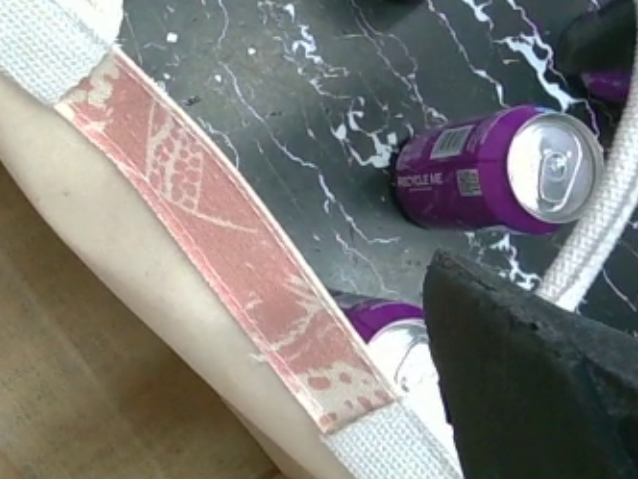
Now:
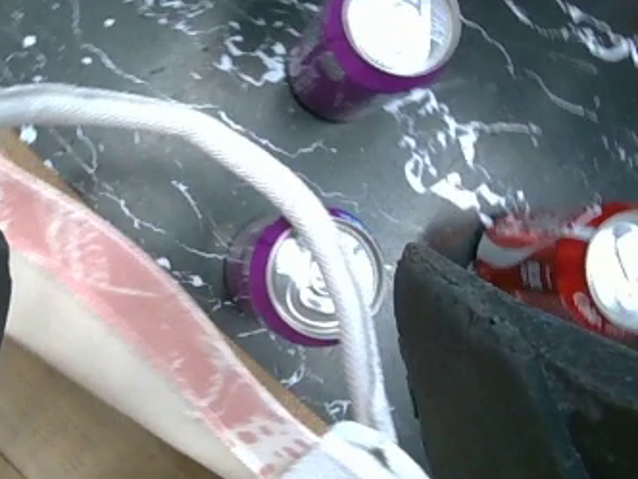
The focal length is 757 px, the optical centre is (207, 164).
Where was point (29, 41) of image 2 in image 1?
[172, 38]
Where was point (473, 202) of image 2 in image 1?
hidden
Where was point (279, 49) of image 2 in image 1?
[392, 139]
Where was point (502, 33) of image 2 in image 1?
hidden
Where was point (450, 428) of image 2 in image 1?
on the gripper
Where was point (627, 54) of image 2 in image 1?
out of view
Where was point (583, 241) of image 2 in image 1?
hidden
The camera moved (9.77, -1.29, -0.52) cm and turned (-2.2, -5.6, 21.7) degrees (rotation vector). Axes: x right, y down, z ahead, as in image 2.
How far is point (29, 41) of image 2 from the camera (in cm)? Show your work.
Match in image 1: (172, 38)
Lens distortion: small
Corrected for the turn = (172, 38) rotated by (2.2, 5.6, -21.7) degrees = (195, 17)
Disparity in x = 195 - 29 = 166 px
Pixels from centre = 195 - 207 = -12 px
Depth = (focal length · move right - pixels from centre · move ahead) / disparity = (757 · 9.77 - (-12) · (-0.52)) / 166 = (7395.89 - 6.24) / 166 = 7389.65 / 166 = 44.5 cm
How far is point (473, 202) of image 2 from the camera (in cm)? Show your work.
Match in image 1: hidden, so can't triangulate
Depth by eye ≈ 46.1 cm
